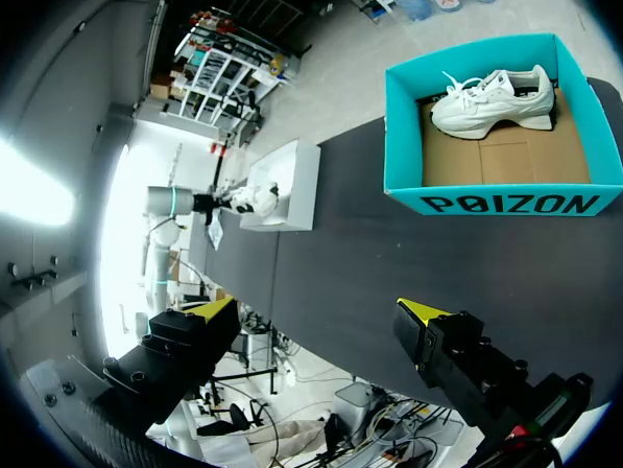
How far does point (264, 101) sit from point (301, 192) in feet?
12.28

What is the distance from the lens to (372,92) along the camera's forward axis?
158.3 centimetres

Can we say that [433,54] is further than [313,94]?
No

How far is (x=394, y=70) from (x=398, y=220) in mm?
337

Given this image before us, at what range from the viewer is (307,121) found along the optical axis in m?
2.29

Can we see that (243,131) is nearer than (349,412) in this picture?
No

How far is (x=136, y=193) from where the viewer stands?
137.24 inches

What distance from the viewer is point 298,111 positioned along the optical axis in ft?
8.13

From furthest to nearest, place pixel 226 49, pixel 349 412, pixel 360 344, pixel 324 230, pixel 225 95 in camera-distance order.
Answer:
pixel 225 95, pixel 226 49, pixel 349 412, pixel 324 230, pixel 360 344

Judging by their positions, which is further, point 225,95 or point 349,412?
point 225,95

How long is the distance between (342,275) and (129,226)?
4.76 metres

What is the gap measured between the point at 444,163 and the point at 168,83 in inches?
195.55

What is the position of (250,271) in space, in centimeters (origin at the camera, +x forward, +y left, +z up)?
(101.9, 28.8, -17.7)

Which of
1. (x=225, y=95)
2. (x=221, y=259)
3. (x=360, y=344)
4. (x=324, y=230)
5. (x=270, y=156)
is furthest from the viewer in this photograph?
(x=225, y=95)

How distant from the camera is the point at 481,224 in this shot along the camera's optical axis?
0.32 m

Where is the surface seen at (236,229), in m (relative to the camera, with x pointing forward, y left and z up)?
(1.252, 0.442, 0.025)

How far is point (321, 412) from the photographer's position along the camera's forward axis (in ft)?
4.86

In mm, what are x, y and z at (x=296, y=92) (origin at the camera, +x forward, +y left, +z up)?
(2630, 219, 1964)

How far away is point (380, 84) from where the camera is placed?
1512 mm

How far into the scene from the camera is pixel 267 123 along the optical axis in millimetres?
3191

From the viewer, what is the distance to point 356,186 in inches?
23.06

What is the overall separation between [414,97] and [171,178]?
13.510 ft

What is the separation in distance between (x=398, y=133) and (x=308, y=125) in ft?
7.09
